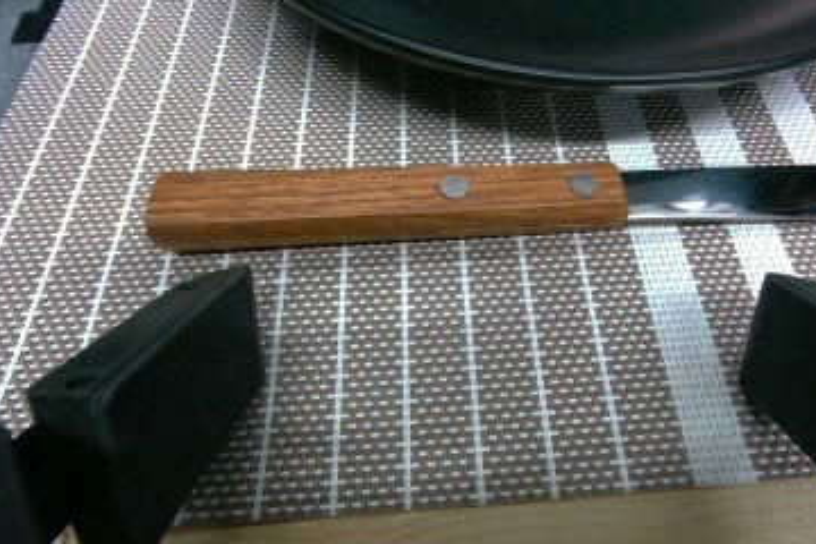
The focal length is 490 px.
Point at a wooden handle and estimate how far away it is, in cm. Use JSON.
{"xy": [221, 209], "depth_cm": 9.7}
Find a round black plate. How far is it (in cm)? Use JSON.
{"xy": [556, 44], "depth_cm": 12.2}
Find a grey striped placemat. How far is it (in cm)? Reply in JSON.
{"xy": [504, 370], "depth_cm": 9.4}
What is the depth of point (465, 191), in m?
0.101
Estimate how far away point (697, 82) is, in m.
0.099
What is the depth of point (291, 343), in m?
0.097
